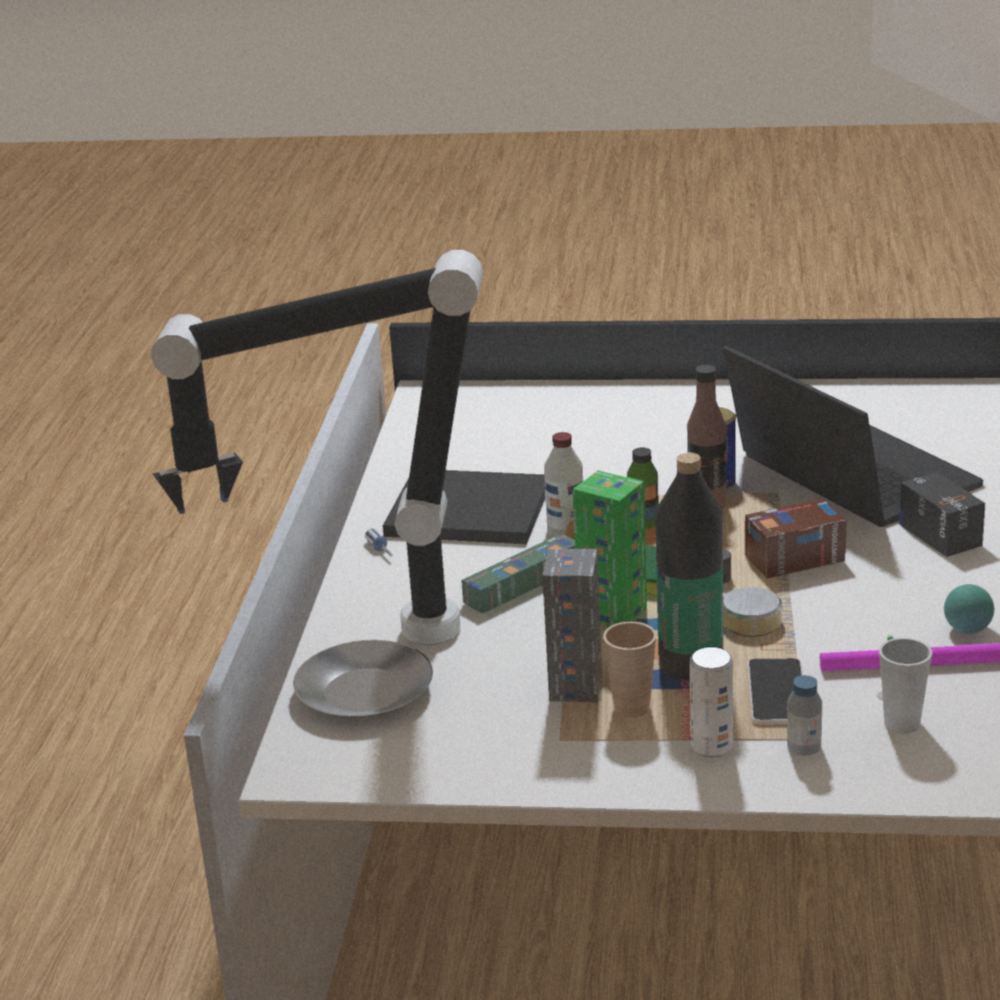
The screwdriver at (377,540) or the spot at pixel (704,619): which one is nearer the camera?

spot at pixel (704,619)

Say the depth of the phone at (771,688). (in m) Number only.

2.58

Is the spot at pixel (330,170) more remote from the camera than the box at (942,514)?

yes

